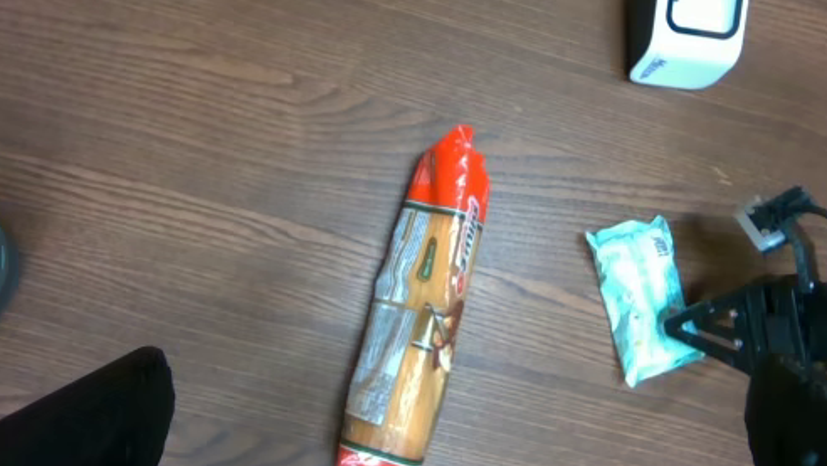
Q: how much further does the gripper need to advance to be level with the teal packet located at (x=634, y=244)
(Unit: cm) Just the number.
A: 33.4
Q: How far is the teal packet displaced sideways from the gripper fingers? (Unit: cm)
A: right by 15.9
